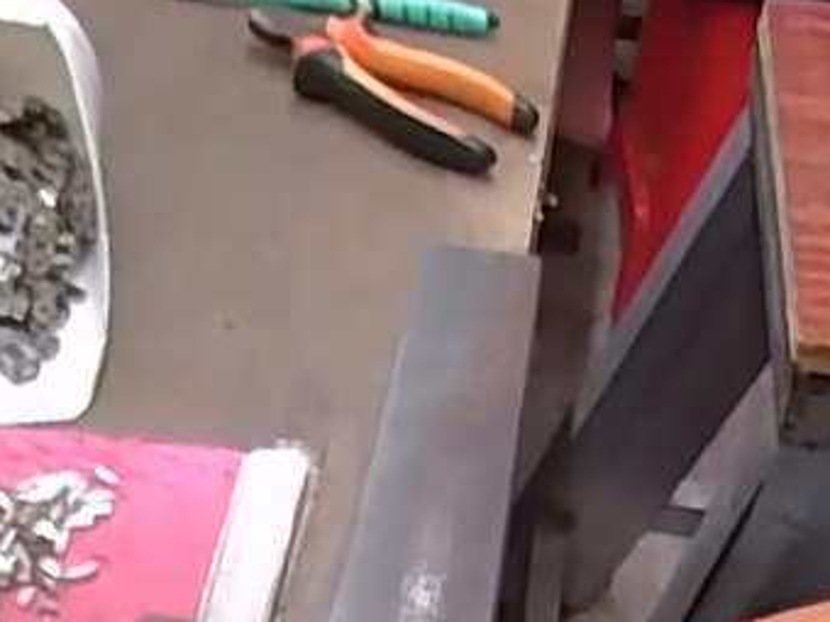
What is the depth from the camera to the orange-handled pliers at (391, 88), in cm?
65.1
